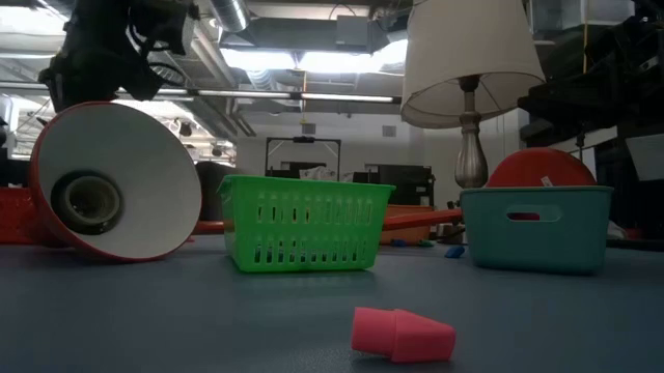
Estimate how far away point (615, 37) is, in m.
0.37
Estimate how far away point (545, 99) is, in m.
0.38
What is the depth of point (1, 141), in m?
0.41
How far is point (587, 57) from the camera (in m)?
0.42
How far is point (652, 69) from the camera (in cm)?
31.6
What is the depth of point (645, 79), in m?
0.33
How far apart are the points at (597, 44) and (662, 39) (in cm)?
11.0
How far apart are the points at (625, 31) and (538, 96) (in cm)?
11.3
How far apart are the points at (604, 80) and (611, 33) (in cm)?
6.8
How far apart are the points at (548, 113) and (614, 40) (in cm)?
9.7
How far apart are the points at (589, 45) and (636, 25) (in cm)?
5.7
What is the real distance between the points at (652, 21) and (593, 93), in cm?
9.1
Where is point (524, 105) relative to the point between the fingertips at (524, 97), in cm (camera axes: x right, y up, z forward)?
0.7, -0.6, 1.1
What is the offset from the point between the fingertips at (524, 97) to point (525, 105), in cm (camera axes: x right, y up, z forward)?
0.8, -0.6, 1.1
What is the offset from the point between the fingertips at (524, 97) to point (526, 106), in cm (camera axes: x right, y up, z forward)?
0.9, -0.7, 1.1
